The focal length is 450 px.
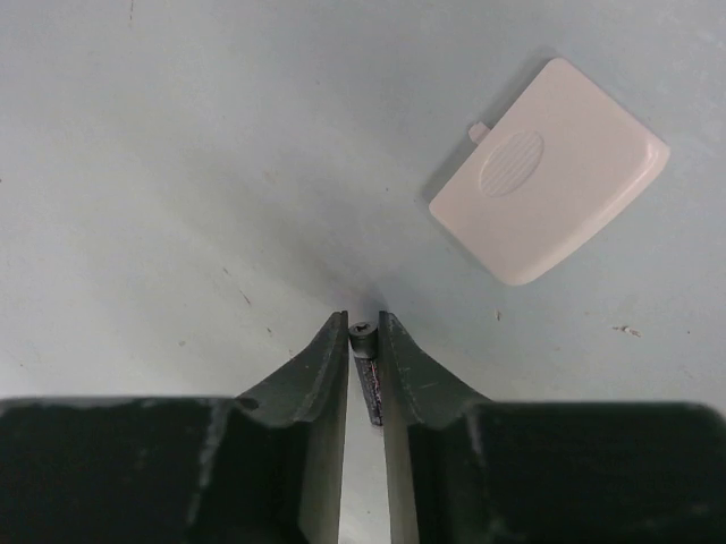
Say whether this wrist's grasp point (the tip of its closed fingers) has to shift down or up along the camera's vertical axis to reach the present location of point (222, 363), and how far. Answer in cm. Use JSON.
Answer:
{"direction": "down", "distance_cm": 2.4}

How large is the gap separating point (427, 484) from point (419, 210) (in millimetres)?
89

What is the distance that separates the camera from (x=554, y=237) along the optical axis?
0.112 metres

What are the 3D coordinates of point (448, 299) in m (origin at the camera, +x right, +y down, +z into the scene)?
(0.025, 0.008, 0.138)

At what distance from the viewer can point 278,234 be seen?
0.517 ft

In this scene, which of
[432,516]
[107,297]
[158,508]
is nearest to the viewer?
[158,508]

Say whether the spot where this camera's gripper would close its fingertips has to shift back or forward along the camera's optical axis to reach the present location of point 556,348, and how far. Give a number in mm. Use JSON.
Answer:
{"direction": "back", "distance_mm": 22}

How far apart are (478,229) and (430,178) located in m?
0.020

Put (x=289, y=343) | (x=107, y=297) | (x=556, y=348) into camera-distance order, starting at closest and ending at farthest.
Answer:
(x=556, y=348)
(x=289, y=343)
(x=107, y=297)

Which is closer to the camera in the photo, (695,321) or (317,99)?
(695,321)

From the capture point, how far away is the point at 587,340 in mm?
123

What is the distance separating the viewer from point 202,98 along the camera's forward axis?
0.486 ft

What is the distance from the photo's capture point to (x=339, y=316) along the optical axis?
14.2 cm

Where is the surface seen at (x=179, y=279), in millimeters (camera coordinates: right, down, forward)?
(-82, 2, 193)

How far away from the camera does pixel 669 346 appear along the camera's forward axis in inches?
4.47

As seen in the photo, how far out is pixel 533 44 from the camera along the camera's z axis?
100mm

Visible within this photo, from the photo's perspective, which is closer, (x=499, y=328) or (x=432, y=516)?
(x=432, y=516)

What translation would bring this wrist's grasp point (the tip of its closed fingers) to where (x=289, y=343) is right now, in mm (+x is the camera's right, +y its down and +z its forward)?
(-30, 11, 28)

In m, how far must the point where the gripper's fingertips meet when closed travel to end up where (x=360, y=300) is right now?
0.009

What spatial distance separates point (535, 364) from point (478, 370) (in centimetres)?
1.8

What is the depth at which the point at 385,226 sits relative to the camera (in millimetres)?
137

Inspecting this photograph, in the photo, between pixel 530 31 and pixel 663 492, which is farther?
pixel 530 31

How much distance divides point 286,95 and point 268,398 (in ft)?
0.308

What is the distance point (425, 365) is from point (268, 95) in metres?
0.095

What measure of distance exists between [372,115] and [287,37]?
0.111 ft

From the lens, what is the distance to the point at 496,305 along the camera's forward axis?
0.131m

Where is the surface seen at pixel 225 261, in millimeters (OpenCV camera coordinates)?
(-56, -5, 175)
